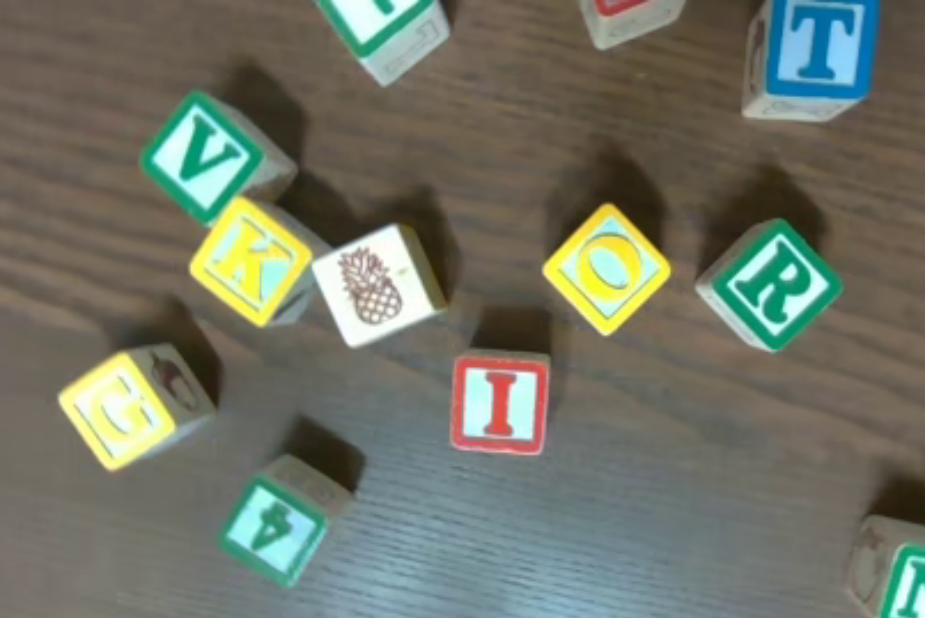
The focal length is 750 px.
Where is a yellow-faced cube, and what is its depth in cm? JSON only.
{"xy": [604, 267], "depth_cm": 22.8}
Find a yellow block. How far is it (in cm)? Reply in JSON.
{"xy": [253, 260], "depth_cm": 23.3}
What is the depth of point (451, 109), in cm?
25.2
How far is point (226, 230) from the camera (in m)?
0.232
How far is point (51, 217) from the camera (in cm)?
26.4
